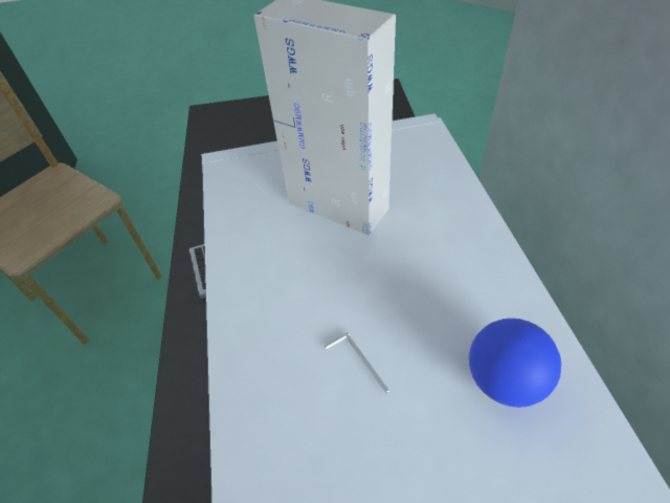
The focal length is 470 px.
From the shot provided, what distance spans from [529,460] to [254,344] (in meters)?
0.20

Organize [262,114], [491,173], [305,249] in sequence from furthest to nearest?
[491,173], [262,114], [305,249]

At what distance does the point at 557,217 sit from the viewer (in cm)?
123.6

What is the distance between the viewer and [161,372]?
0.82 m

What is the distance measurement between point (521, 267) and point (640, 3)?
75.9 cm

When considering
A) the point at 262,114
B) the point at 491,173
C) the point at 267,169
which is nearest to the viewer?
the point at 267,169

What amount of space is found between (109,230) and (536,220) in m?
1.90

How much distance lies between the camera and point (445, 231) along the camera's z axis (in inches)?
16.65

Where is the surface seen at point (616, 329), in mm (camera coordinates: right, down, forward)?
(633, 176, 1055)

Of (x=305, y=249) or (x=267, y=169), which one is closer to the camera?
(x=305, y=249)

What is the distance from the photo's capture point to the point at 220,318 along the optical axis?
1.238 ft

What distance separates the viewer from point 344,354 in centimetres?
35.0

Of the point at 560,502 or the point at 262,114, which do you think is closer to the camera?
the point at 560,502

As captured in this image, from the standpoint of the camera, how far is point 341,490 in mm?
290

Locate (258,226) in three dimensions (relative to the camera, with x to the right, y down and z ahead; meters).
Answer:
(-0.072, -0.023, 0.441)

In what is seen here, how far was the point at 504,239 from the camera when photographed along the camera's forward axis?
16.23 inches

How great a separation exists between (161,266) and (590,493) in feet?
6.66

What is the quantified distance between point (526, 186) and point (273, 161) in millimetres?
1092

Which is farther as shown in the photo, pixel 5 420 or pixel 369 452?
pixel 5 420

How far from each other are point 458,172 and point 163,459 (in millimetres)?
610

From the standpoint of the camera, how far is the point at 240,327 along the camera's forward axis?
1.216 feet

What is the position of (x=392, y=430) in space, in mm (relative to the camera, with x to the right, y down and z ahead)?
(38, 119, 312)

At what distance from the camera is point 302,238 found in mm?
428
